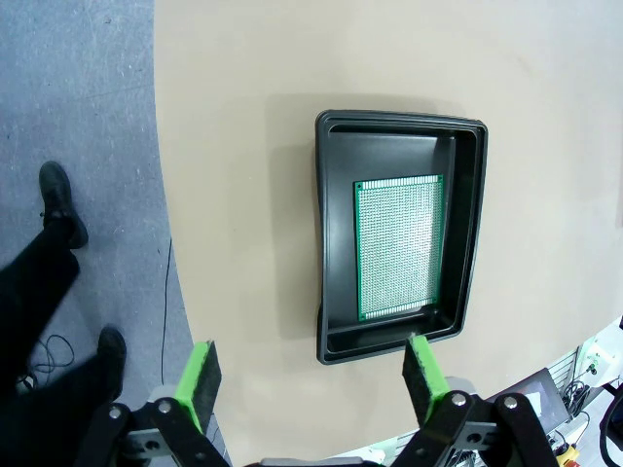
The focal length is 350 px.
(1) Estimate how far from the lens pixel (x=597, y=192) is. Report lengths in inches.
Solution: Estimated at 14.1 in.
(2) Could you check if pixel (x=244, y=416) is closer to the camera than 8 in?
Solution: no
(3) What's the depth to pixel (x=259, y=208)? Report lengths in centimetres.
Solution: It's roughly 24.6 cm from the lens.
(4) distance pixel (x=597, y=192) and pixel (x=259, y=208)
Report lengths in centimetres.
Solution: Straight line: 43.9 cm.
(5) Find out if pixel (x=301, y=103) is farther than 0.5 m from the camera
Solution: no
